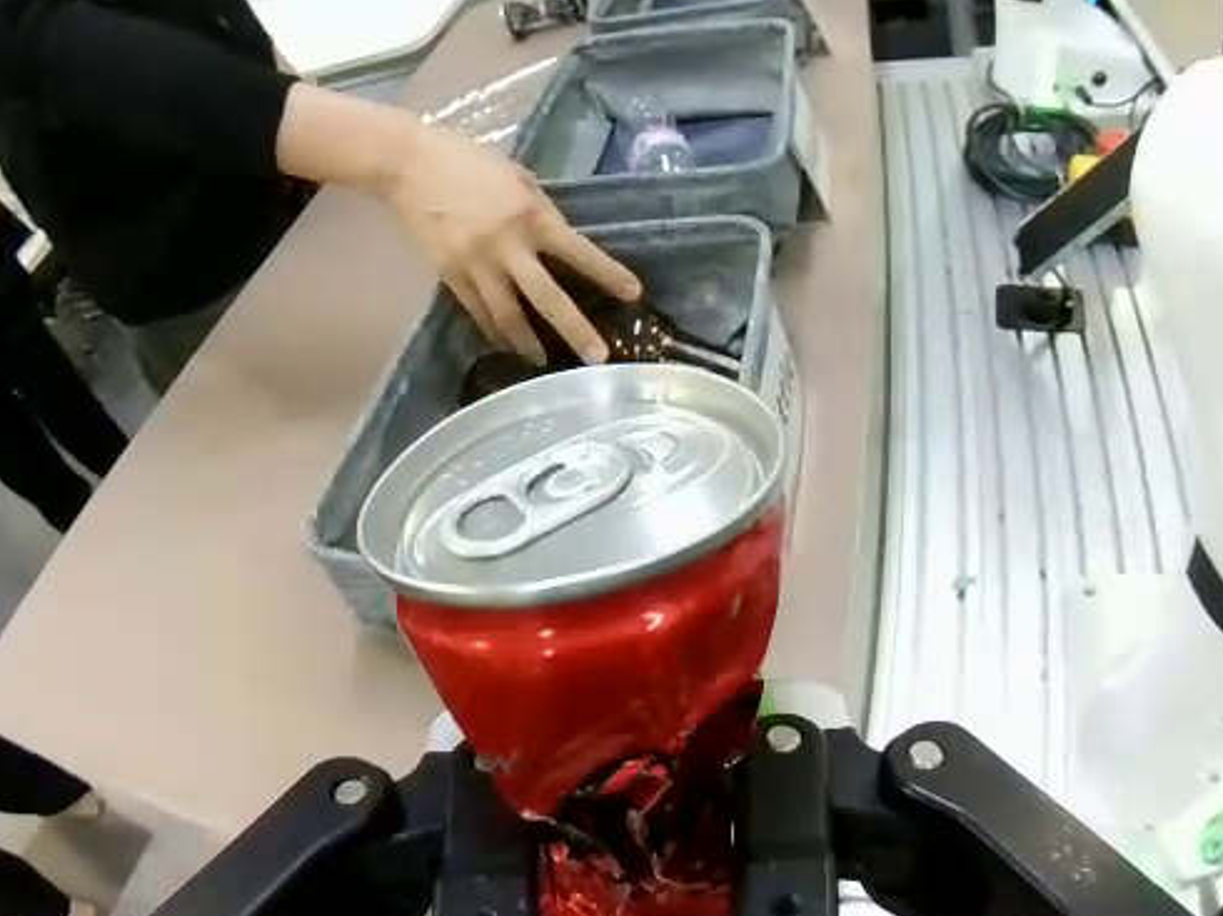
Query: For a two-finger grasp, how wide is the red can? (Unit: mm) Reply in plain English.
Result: Somewhere near 44 mm.
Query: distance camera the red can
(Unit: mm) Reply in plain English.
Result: The camera is 95 mm from the red can.
